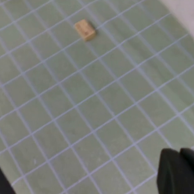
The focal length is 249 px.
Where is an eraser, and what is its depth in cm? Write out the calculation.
Position in the image: (85, 29)
Edge pixels: (79, 20), (92, 38)
Size in the image = sqrt((92 - 79)^2 + (38 - 20)^2) = 22 px
Actual size ≈ 3.9 cm
Distance from the camera = focal length * actual size / size in the image = 249 * 3.9 / 22 = 44.1 cm
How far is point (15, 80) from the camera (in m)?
0.402
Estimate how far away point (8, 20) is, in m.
0.434
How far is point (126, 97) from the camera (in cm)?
39.0
